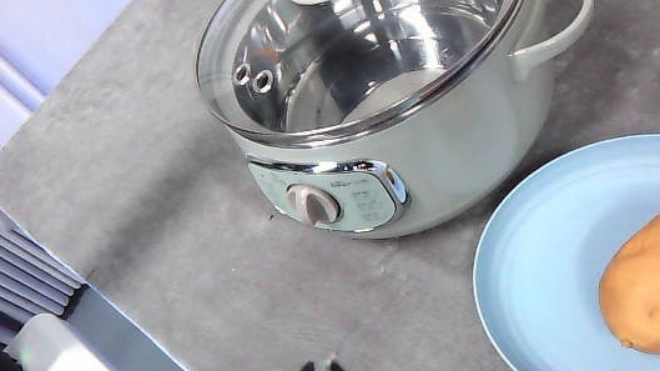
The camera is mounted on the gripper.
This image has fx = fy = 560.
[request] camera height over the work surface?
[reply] 14.9 in
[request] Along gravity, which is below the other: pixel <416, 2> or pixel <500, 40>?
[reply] Pixel <416, 2>
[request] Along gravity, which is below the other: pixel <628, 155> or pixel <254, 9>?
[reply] Pixel <628, 155>
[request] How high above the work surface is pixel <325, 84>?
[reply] 1.8 in
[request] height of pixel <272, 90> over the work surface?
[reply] 3.3 in
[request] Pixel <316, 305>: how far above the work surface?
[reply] 0.0 in
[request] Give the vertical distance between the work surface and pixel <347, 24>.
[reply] 2.9 in
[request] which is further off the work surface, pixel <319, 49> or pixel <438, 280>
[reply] Pixel <319, 49>
